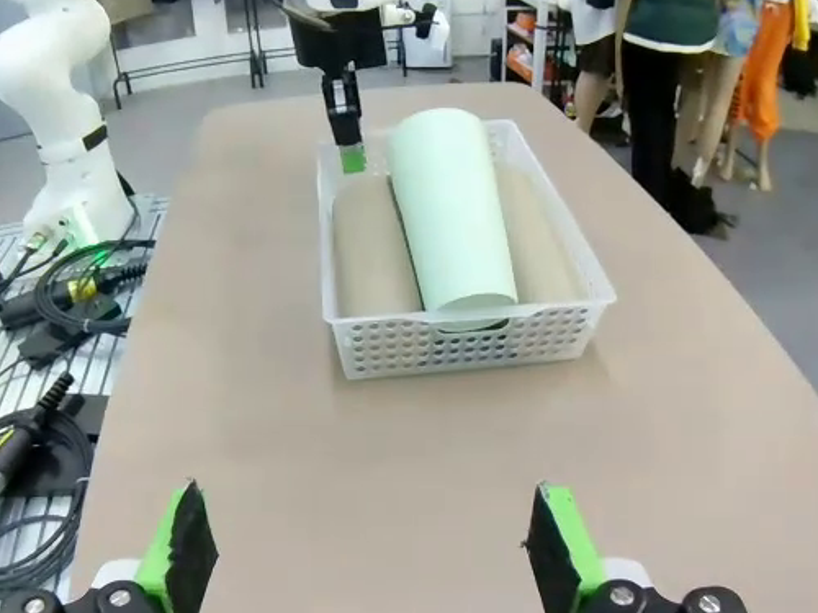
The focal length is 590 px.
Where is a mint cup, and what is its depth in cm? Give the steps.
Position in the image: (452, 208)
Endpoints: (401, 219), (499, 201)
Apparent size = sqrt((499 - 401)^2 + (219 - 201)^2) = 100 px
Physical size: about 7.6 cm
Depth = focal length * physical size / apparent size = 590 * 7.6 / 100 = 44.8 cm
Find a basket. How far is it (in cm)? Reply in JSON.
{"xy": [467, 344], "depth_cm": 43.0}
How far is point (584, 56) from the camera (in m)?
2.090
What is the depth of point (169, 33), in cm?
349.3
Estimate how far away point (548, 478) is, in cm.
37.9
